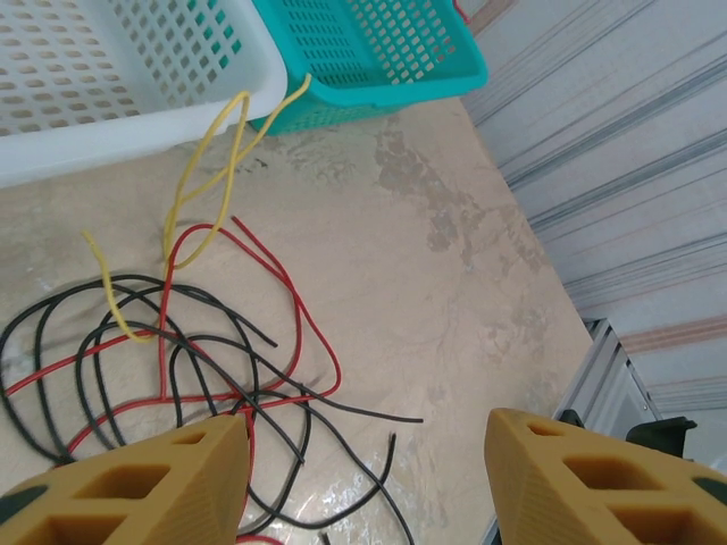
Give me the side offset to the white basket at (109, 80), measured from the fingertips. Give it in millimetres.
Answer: 175 mm to the left
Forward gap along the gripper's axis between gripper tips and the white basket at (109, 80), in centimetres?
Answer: 26.0 cm
